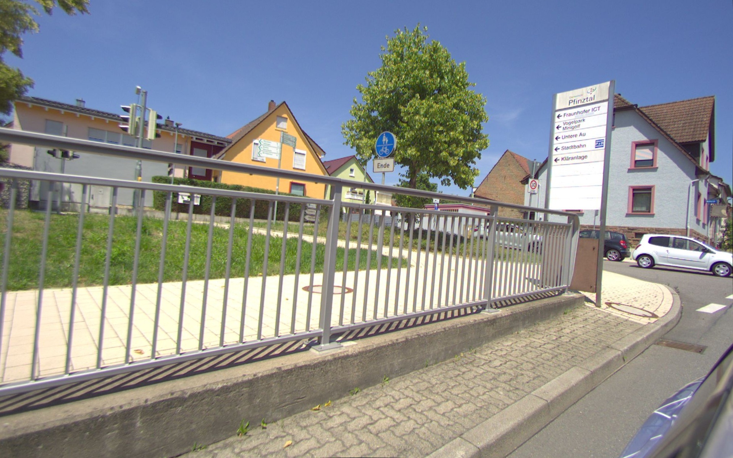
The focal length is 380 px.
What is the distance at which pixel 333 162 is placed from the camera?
59.2 metres

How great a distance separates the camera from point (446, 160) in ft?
46.0

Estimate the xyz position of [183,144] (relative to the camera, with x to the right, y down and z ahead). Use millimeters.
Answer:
(-13761, -5998, 29348)

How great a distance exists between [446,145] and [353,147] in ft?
14.9

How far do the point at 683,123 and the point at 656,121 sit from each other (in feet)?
5.39

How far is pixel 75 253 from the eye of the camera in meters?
5.84

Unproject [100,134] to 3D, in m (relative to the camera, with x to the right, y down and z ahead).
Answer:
(-18.20, -6.02, 26.39)

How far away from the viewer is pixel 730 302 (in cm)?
852

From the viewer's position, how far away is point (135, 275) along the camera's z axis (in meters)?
5.43

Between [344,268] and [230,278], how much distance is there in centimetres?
249

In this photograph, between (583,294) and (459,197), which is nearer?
(459,197)

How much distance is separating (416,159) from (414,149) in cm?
270

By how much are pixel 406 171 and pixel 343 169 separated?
4131 cm

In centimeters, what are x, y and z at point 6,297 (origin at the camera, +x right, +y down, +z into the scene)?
(-382, 76, 407)

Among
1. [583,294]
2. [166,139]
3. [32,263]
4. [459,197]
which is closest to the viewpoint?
[459,197]

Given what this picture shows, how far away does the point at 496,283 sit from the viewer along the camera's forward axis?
6593 millimetres

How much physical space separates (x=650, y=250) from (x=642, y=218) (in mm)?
9770

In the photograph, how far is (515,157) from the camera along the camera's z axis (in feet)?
135

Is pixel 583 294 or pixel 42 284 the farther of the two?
pixel 583 294

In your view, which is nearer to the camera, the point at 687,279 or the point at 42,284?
the point at 42,284

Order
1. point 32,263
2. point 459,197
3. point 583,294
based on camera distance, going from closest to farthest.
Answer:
point 459,197 → point 32,263 → point 583,294

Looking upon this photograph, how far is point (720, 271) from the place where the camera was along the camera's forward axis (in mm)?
14377

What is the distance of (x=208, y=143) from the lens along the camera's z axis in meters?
30.7
